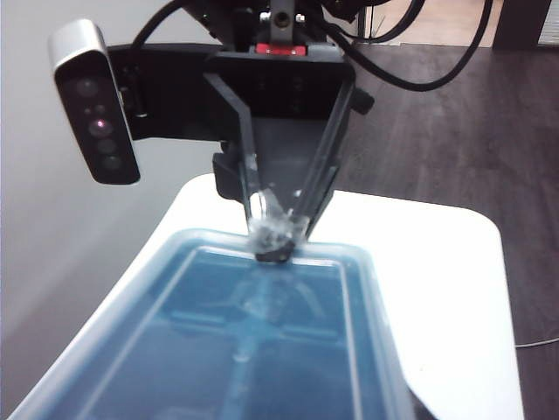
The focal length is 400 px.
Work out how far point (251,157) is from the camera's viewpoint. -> 5.7 in
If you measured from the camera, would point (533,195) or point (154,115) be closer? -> point (154,115)
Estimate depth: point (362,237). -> 20.5 in
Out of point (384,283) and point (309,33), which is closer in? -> point (309,33)
